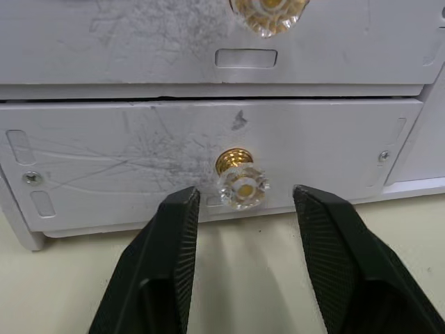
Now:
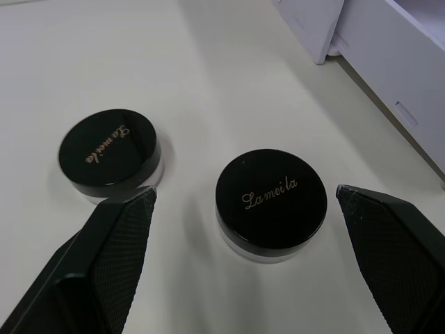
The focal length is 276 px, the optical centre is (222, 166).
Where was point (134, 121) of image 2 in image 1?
out of view
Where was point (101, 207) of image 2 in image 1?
on the gripper
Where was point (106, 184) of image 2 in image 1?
out of view
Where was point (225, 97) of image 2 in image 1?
out of view
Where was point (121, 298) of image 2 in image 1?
on the gripper
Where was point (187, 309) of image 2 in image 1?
out of view
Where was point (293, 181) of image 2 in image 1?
moved
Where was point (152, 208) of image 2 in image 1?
on the gripper
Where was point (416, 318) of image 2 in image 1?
on the gripper
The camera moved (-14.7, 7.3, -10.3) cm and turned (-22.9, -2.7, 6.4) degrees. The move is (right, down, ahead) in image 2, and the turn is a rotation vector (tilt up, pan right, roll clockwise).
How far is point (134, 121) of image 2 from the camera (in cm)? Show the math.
Match in image 1: out of view, so can't triangulate
Depth ~ 15.9 cm
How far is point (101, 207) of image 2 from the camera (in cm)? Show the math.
Match in image 1: it moves with the camera, so can't triangulate
Depth ~ 7.3 cm
